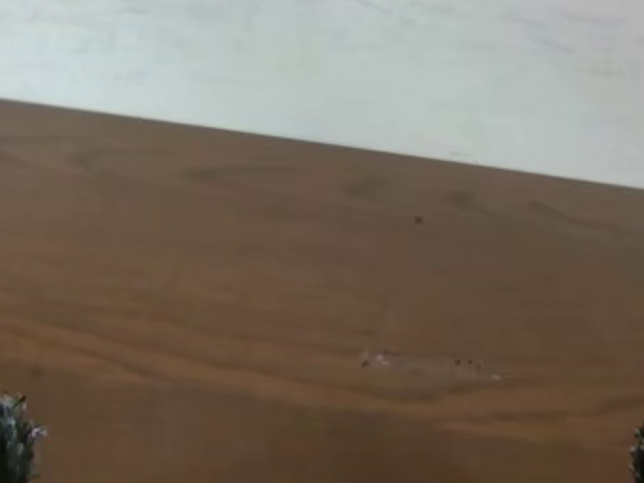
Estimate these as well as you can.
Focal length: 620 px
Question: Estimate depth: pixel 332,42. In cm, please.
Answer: 55.2 cm

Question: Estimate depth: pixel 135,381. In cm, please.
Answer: 32.0 cm

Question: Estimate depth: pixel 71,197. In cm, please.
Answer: 46.9 cm

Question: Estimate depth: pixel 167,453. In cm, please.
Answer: 28.5 cm

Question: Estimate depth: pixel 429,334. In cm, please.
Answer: 38.1 cm

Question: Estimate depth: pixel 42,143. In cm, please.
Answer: 54.1 cm

